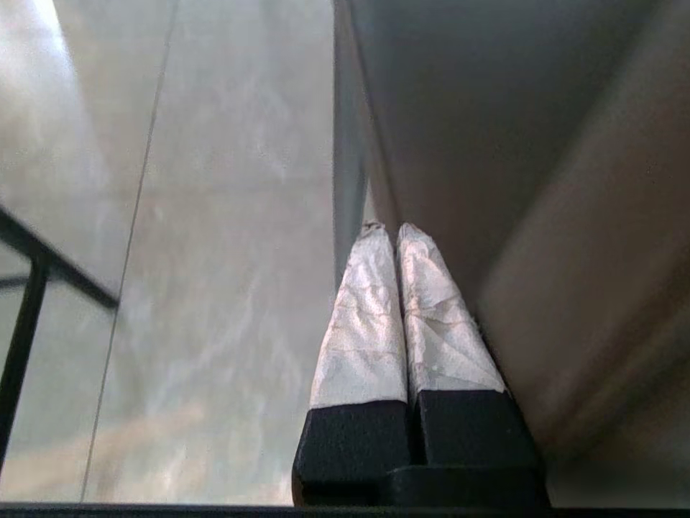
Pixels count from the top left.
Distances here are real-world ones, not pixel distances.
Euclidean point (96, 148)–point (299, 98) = 0.468 meters
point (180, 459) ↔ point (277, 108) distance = 0.776 meters
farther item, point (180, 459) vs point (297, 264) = point (297, 264)
